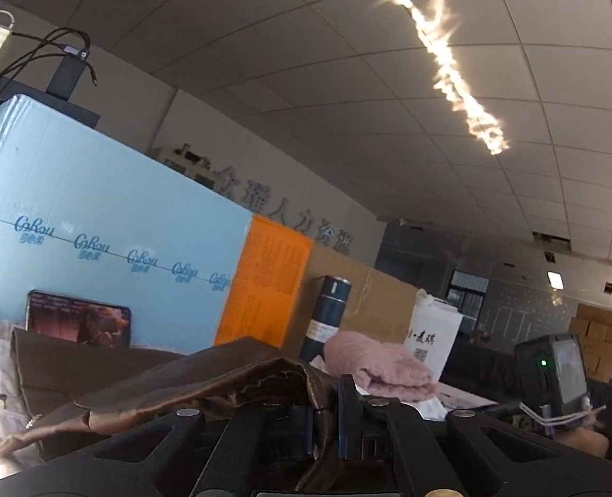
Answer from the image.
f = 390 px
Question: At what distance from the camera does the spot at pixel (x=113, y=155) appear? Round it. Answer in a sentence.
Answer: I'd estimate 0.4 metres.

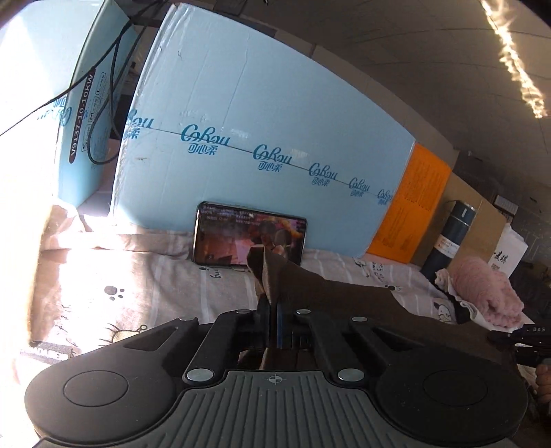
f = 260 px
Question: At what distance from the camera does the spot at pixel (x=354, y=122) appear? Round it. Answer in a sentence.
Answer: I'd estimate 0.3 metres.

